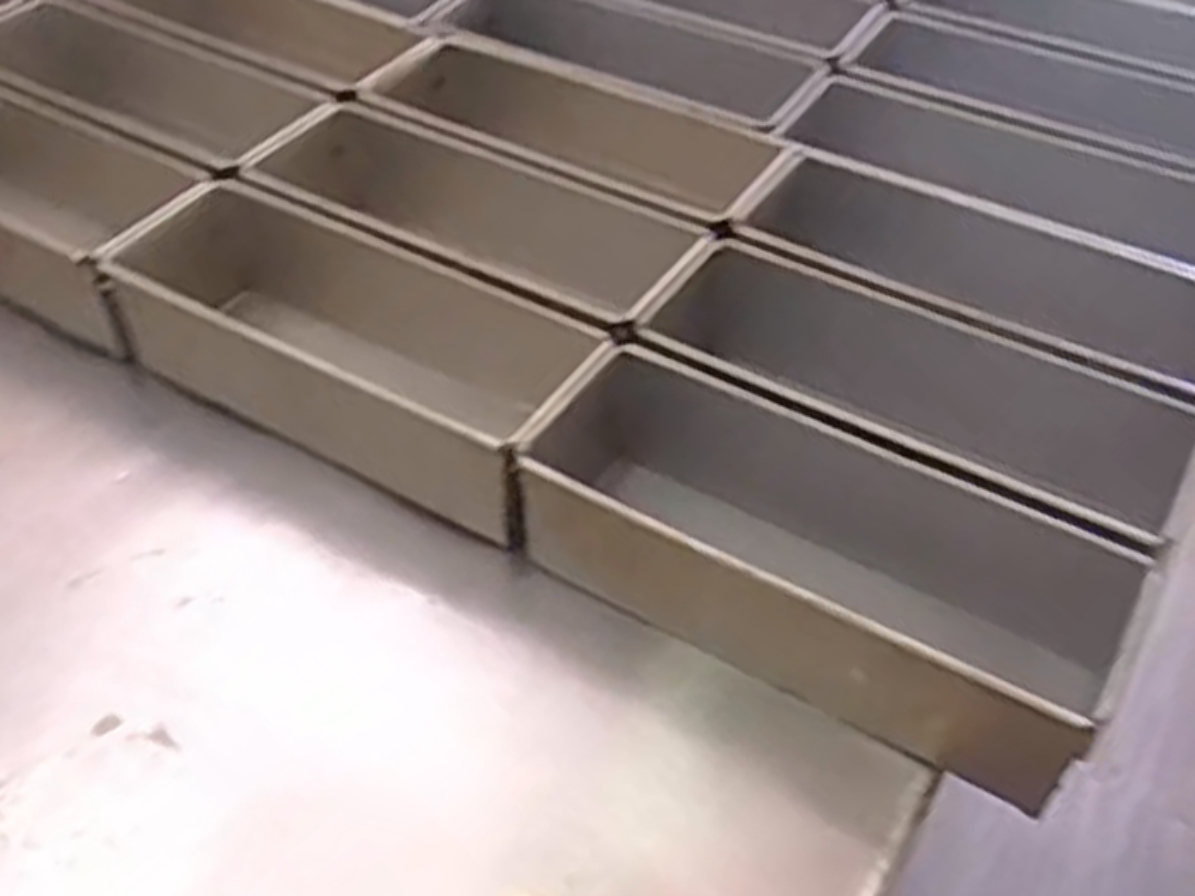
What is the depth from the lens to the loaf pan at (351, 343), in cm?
78.0
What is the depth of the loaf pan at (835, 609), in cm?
65.7
